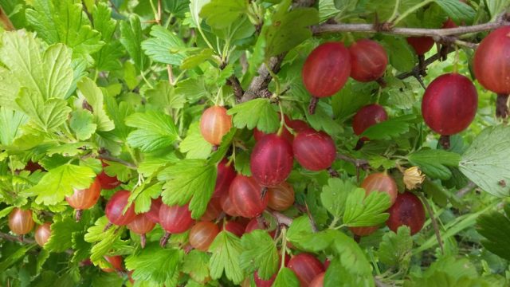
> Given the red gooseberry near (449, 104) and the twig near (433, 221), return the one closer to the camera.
red gooseberry
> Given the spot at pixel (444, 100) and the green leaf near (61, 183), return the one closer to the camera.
spot at pixel (444, 100)
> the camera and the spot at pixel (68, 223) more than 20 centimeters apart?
yes
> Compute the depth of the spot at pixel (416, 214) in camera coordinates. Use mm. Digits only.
244
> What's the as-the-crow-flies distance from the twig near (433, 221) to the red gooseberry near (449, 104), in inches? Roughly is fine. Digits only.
3
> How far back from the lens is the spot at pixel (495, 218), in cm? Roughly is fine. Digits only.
25
